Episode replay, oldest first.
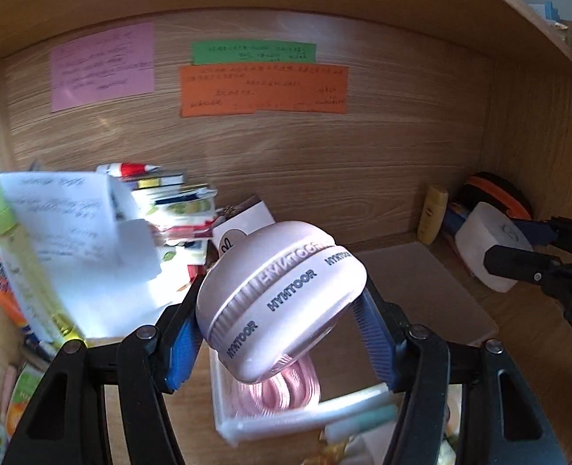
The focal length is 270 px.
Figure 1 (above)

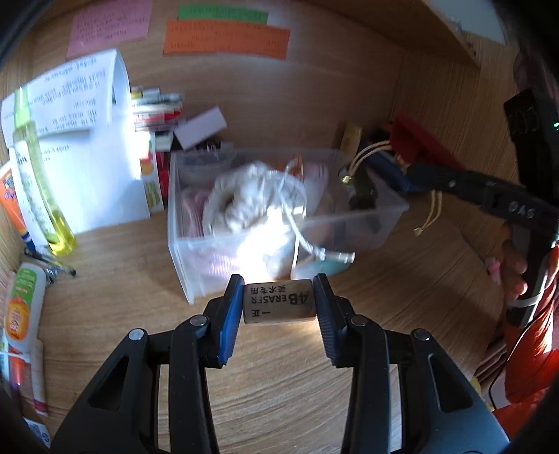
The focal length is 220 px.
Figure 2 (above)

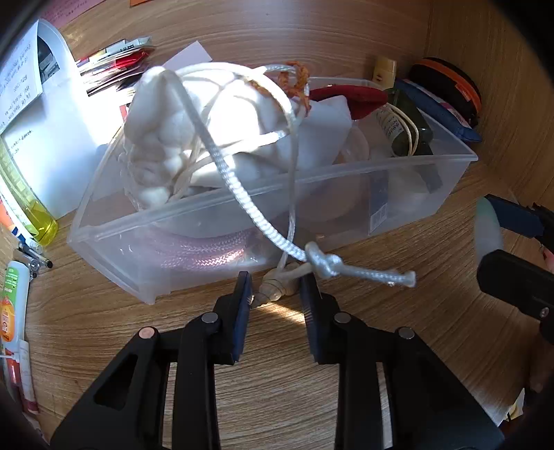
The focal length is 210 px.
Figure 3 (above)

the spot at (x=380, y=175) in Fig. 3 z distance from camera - 8.9 cm
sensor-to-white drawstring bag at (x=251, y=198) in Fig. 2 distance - 13.3 cm
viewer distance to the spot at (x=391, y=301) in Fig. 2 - 20.9 cm
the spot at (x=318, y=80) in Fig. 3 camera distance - 18.5 cm
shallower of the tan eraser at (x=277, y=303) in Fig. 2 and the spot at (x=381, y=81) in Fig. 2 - the tan eraser at (x=277, y=303) in Fig. 2
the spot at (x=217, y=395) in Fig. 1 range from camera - 16.1 cm
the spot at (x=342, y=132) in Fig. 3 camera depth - 8.4 cm
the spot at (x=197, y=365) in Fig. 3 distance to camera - 5.2 cm
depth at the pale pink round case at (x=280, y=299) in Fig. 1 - 7.2 cm
